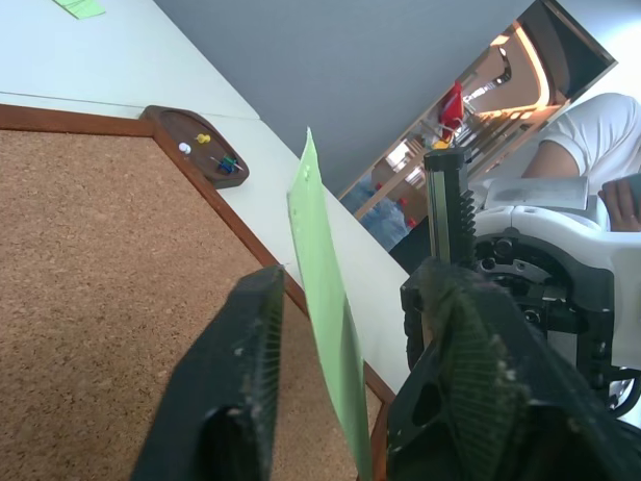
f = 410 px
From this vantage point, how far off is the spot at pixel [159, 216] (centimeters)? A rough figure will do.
Approx. 25 cm.
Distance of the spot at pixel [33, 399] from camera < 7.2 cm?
No.
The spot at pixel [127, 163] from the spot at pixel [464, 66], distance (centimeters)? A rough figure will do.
Approx. 70 cm.
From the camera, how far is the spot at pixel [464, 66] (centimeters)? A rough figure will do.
Approx. 77 cm.
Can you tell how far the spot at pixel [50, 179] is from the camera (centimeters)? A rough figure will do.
Approx. 21 cm.
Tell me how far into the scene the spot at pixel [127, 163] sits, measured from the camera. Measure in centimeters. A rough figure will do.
Approx. 27 cm.
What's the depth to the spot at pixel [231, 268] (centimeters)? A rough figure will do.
Approx. 27 cm.
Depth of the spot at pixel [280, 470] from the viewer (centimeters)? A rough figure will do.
Approx. 19 cm.
